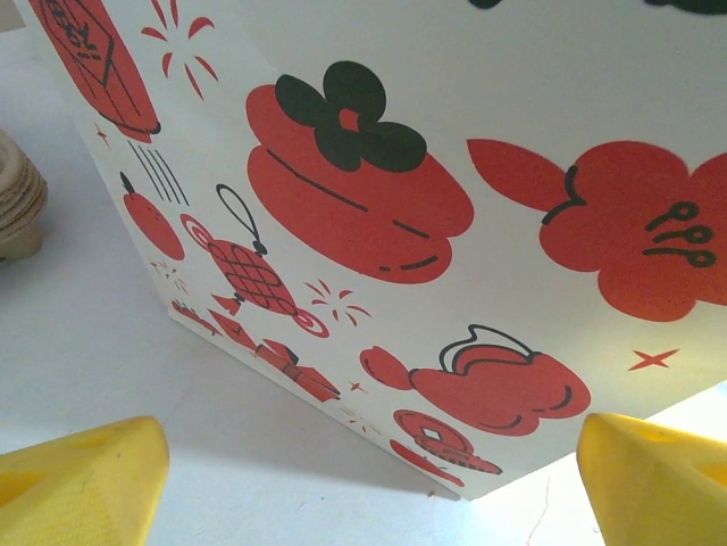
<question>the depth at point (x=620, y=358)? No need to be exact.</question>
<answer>10 centimeters.</answer>
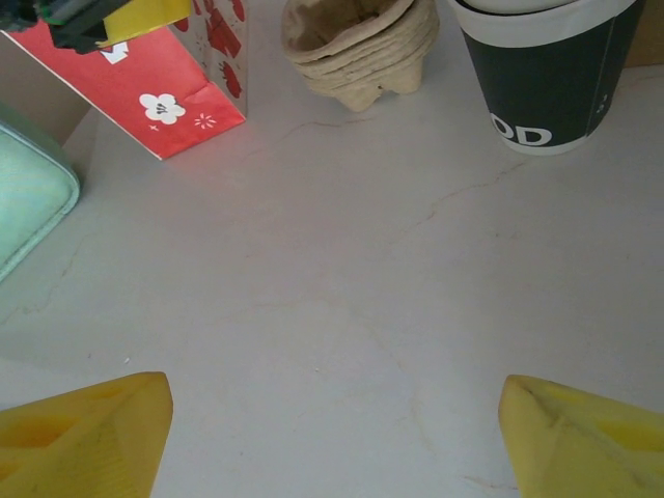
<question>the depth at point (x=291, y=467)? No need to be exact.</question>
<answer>23 centimeters.</answer>
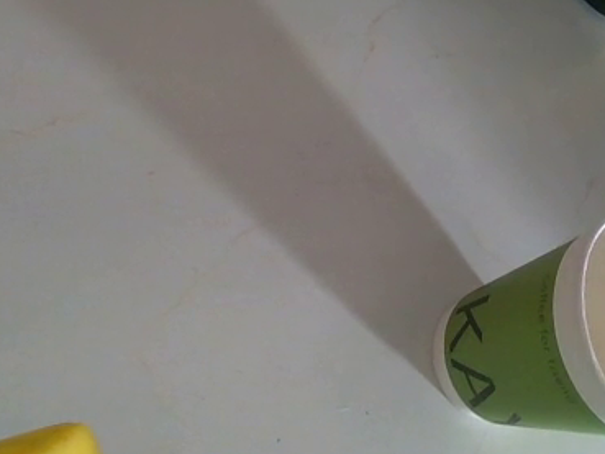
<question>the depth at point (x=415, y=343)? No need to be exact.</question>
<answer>30 centimeters.</answer>
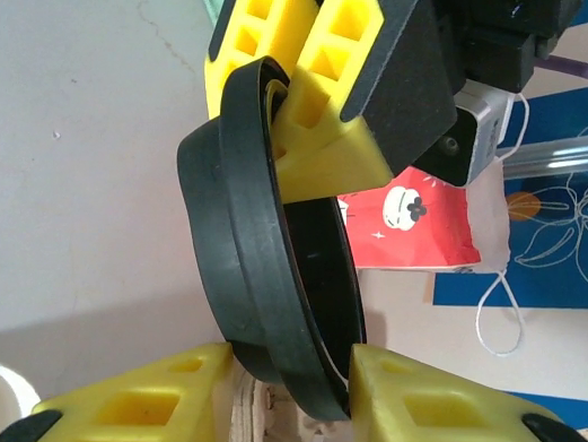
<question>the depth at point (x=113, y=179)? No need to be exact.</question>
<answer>38 centimeters.</answer>
